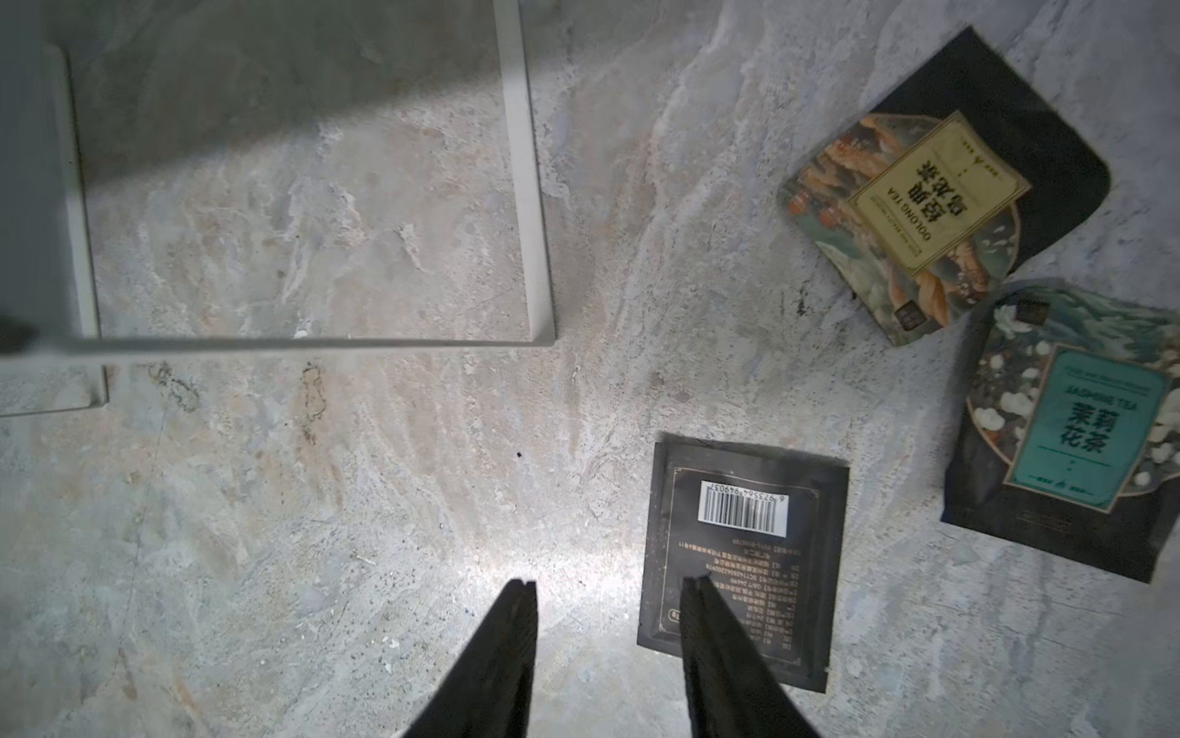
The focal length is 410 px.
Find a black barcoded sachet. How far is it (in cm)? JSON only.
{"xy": [740, 563], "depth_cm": 17.9}
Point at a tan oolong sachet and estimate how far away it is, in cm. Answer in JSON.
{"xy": [906, 191], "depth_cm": 15.8}
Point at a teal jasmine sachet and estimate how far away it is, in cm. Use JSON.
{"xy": [1080, 434], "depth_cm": 14.9}
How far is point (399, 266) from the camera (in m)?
0.20
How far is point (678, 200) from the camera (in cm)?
17.7
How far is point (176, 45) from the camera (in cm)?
21.8
